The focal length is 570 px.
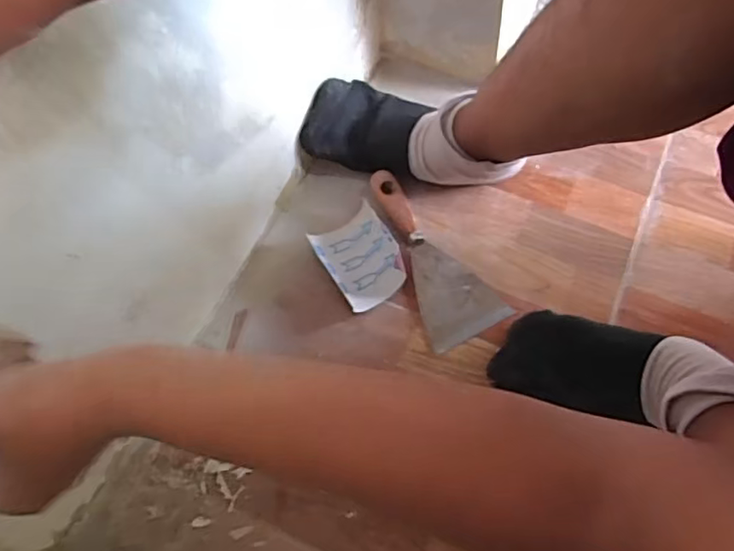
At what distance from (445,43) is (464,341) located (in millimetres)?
351

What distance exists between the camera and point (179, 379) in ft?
0.95

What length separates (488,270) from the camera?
57.7 cm

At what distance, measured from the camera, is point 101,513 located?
0.51 metres

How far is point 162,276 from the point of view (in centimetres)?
48.0

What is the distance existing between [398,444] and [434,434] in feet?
0.06

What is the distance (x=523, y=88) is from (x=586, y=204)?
0.781ft

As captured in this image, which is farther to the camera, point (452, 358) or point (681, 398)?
point (452, 358)

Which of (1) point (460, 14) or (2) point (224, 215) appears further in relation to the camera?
(1) point (460, 14)

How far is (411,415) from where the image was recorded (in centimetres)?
28.3

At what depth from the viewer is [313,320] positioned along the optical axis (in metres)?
0.57

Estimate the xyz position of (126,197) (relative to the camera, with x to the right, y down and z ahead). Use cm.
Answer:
(-16.7, -5.4, 41.4)

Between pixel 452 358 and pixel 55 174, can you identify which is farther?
pixel 452 358

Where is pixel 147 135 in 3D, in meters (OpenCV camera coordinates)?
(-0.152, -0.098, 0.410)

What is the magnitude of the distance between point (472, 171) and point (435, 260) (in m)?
0.10

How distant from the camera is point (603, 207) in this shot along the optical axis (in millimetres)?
602

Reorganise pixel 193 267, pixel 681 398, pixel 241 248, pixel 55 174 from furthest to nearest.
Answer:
pixel 241 248
pixel 193 267
pixel 681 398
pixel 55 174

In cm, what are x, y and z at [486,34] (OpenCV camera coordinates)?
(13.3, -26.7, 62.1)

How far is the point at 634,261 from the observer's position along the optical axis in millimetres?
567

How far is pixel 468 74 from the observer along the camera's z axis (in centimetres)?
68.0

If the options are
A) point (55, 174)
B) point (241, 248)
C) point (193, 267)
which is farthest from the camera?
point (241, 248)

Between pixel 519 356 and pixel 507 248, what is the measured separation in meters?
0.13

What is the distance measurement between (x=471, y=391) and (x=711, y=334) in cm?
35.2
